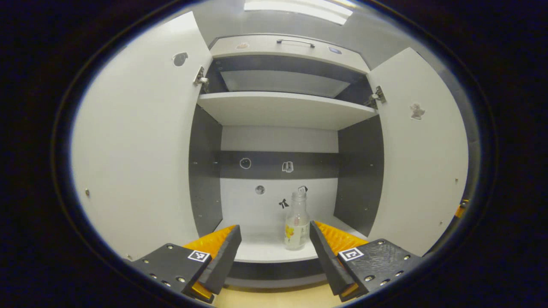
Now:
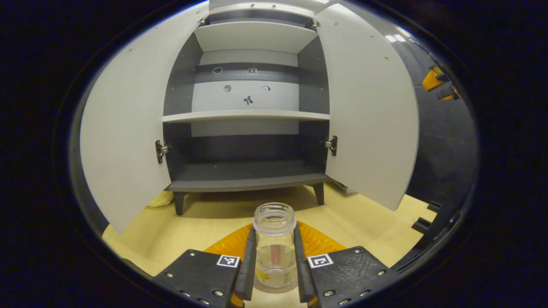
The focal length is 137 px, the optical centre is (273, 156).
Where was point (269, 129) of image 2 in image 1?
hidden
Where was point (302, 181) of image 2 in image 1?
hidden
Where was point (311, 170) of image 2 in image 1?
hidden
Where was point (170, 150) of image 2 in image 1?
hidden
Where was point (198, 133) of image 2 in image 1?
hidden
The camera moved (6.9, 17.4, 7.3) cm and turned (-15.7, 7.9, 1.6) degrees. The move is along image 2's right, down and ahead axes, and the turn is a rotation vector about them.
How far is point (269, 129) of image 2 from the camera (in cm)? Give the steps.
Same point in image 1: hidden, so can't triangulate
Depth by eye ≈ 63.3 cm
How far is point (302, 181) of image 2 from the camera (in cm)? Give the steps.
Same point in image 1: hidden, so can't triangulate
Depth by eye ≈ 37.2 cm
